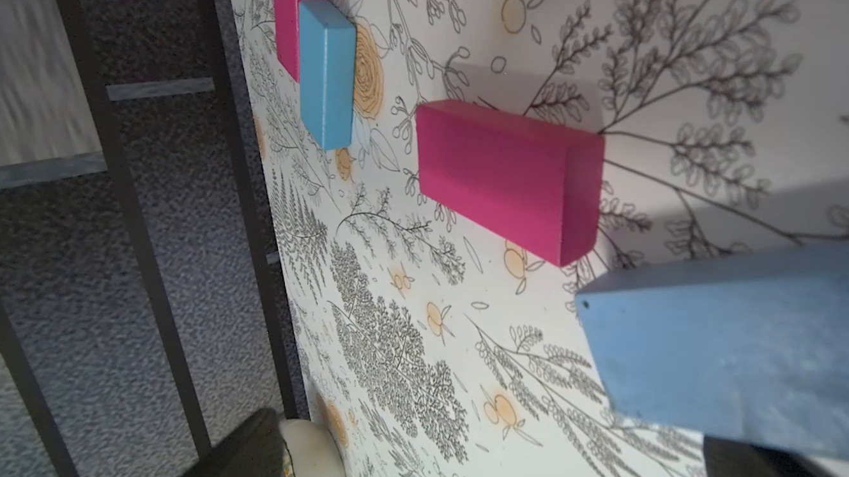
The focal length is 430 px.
Give the horizontal offset in the image from the fingertips to the light blue block near (327, 32).
A: left 6.9 centimetres B: right 6.9 centimetres
A
Give the horizontal offset in the image from the fingertips to the pink block near (510, 170).
right 0.5 centimetres
How much up or down, in gripper terms, separates the jaws' aim from the pink block near (510, 170)?
A: down 4.2 centimetres B: up 4.2 centimetres
B
Going 2.7 centimetres along the direction the fingers point: short of the pink block near (510, 170) still?
A: Yes B: No
A
Distance from the jaw tips to the light blue block near (327, 32) along the approach axis?
A: 7.5 centimetres B: 12.4 centimetres
B
